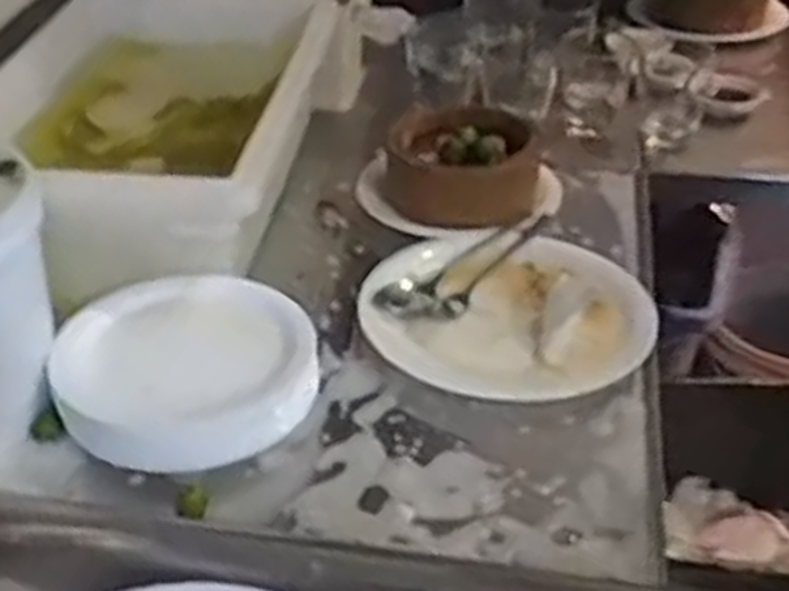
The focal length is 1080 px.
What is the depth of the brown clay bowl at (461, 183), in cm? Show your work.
Endpoints: (386, 164), (541, 164)
True size ≈ 14.5 cm
Size in pixels = 541 - 386 = 155 px
Depth = focal length * true size / size in pixels = 1080 * 14.5 / 155 = 101.0 cm
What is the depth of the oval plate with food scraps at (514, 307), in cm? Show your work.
Endpoints: (356, 317), (657, 317)
True size ≈ 23.9 cm
Size in pixels = 657 - 356 = 301 px
Depth = focal length * true size / size in pixels = 1080 * 23.9 / 301 = 85.8 cm
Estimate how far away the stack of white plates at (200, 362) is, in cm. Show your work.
Endpoints: (47, 374), (320, 374)
True size ≈ 19.8 cm
Size in pixels = 320 - 47 = 273 px
Depth = focal length * true size / size in pixels = 1080 * 19.8 / 273 = 78.3 cm
